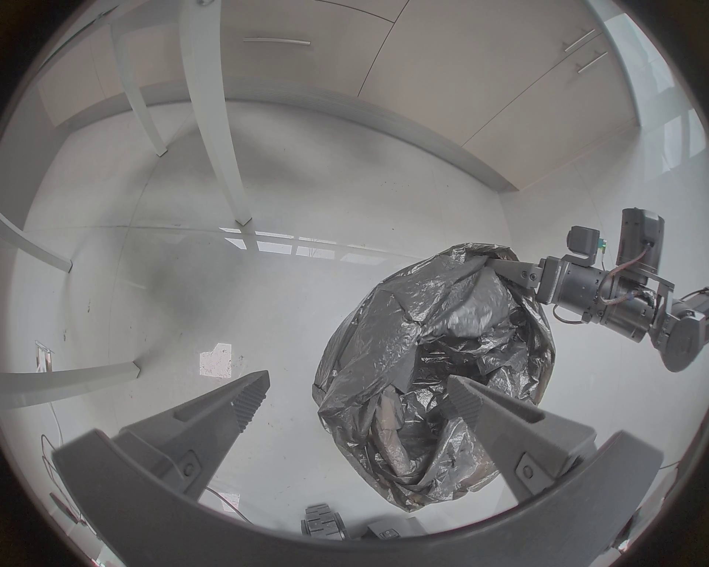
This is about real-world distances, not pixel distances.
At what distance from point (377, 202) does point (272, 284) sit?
325 millimetres

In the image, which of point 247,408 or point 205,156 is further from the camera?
point 205,156

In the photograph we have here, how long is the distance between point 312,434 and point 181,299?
0.353m

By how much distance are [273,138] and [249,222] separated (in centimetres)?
26.2

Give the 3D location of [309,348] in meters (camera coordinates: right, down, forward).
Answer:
(-0.085, 0.120, 0.340)

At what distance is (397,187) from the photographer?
0.508 m

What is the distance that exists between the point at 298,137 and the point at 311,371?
574 mm

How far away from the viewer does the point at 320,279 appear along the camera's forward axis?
376 mm

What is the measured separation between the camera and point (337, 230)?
1.349ft

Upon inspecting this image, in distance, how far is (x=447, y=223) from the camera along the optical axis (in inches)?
21.76

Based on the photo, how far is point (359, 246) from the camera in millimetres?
423

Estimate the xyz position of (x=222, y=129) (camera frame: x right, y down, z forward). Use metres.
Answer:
(-0.144, -0.167, 0.144)

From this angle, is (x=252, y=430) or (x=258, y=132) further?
(x=258, y=132)

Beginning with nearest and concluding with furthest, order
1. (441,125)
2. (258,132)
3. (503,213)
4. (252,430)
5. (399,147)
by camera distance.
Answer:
(252,430) → (258,132) → (441,125) → (399,147) → (503,213)

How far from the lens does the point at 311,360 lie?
33.7cm

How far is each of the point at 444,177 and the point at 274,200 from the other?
59.8cm

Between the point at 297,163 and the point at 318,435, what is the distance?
605mm

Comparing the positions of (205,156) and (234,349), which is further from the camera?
(205,156)

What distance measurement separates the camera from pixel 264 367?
306mm

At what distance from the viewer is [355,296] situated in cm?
39.6

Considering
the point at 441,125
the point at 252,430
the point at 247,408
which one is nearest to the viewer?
the point at 247,408

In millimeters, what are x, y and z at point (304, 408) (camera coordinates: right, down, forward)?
(-94, 233, 311)

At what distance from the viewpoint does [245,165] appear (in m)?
0.364
